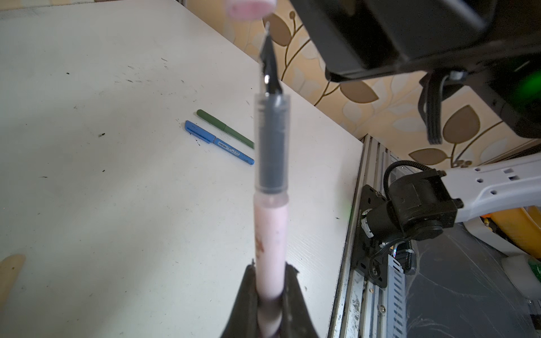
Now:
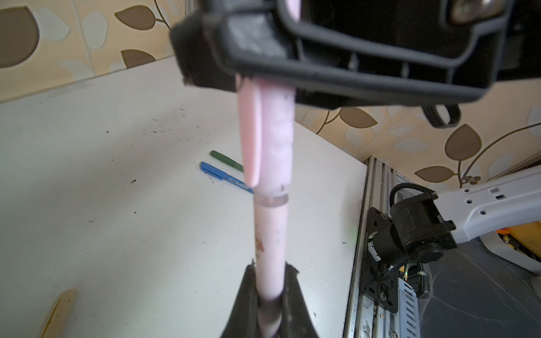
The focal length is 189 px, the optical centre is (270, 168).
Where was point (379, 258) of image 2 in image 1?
[372, 235]
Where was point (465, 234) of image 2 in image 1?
[469, 213]
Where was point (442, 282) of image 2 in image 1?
[427, 259]
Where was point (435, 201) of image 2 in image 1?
[443, 178]
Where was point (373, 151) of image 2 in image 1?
[370, 129]
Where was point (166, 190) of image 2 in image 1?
[143, 148]
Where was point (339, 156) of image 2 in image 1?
[336, 131]
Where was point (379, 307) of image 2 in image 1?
[369, 282]
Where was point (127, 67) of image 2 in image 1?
[95, 1]
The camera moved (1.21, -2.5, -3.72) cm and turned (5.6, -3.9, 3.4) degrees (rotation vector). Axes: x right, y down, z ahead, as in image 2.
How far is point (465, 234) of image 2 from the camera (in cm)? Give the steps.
Same point in image 1: (469, 213)
Lens distortion: small
Corrected for the turn = (469, 213) rotated by (-5.6, 3.9, -3.4) degrees = (508, 224)
Shift in x = 508 − 465 = 43 px
Pixels from centre = 508 − 270 = 238 px
Depth = (focal length × move right − pixels from centre × move ahead) ÷ shift = (189 × 1.21 − 238 × (-3.72)) ÷ 43 = (228.69 − (-885.36)) ÷ 43 = 1114.05 ÷ 43 = 25.9 cm
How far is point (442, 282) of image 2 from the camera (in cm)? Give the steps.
Same point in image 1: (427, 259)
Lens distortion: small, but non-square pixels can throw off triangulation
Estimated depth ≈ 40.2 cm
